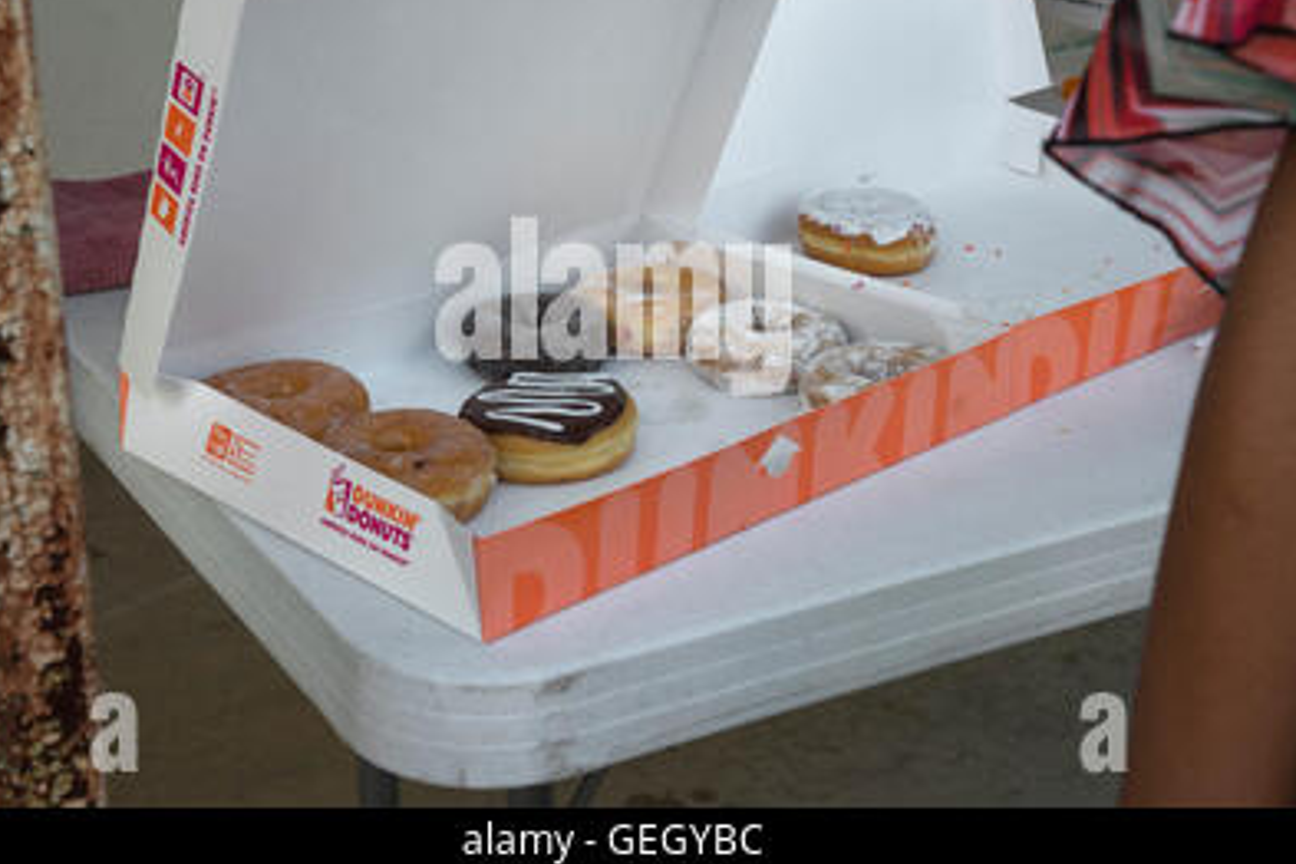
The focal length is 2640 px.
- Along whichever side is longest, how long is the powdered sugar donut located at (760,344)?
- Based on the photo, the length of the powdered sugar donut located at (760,344) is estimated at 9 centimetres.
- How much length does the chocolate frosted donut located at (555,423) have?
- From one end to the other, the chocolate frosted donut located at (555,423) is roughly 9 centimetres.
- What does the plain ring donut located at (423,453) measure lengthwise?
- The estimated length of the plain ring donut located at (423,453) is 9 centimetres.
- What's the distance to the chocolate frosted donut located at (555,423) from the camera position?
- By my estimate, the chocolate frosted donut located at (555,423) is 136 centimetres from the camera.
